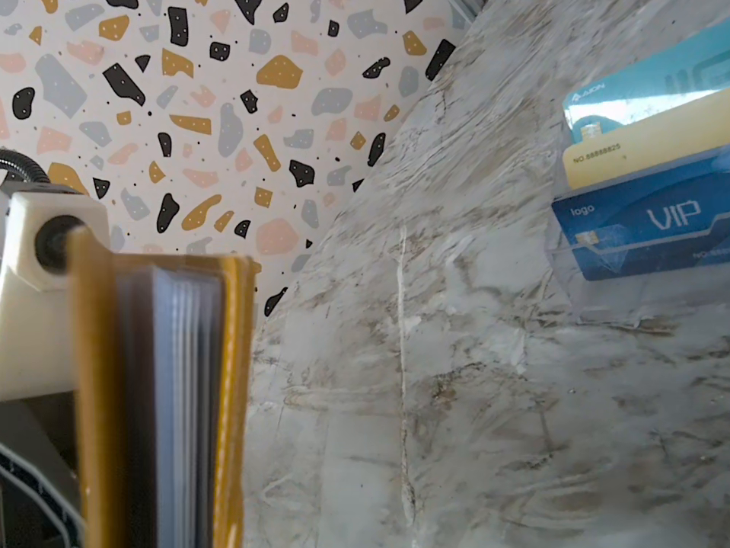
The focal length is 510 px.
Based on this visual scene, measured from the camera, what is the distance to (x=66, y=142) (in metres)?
0.586

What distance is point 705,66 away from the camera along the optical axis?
0.325 metres

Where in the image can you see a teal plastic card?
(677, 70)

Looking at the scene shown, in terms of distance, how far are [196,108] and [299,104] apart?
14.3cm

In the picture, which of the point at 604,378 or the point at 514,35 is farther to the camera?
the point at 514,35

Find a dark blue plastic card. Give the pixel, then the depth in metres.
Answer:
(677, 224), 0.317 metres

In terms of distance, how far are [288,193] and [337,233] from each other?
0.374 feet

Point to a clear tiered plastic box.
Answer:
[677,300]

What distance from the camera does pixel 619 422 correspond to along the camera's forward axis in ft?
0.996

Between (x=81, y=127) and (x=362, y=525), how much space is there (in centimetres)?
54.4

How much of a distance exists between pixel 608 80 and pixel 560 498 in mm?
227

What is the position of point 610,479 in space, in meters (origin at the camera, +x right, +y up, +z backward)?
(0.114, -0.095, -0.289)

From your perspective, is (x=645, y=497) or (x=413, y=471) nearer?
(x=645, y=497)

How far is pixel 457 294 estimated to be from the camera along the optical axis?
1.463ft

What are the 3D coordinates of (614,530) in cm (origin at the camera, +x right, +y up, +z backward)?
(11.0, -11.2, -27.3)

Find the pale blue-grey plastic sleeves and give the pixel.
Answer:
(179, 415)

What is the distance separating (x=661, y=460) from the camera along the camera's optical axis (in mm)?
281

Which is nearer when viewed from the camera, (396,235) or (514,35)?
(396,235)

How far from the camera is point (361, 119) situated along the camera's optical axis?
0.763 metres

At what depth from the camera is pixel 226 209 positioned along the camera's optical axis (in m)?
0.694

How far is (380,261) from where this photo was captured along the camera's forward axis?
21.95 inches

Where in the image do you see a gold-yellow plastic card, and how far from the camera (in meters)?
[670,132], 0.323 meters
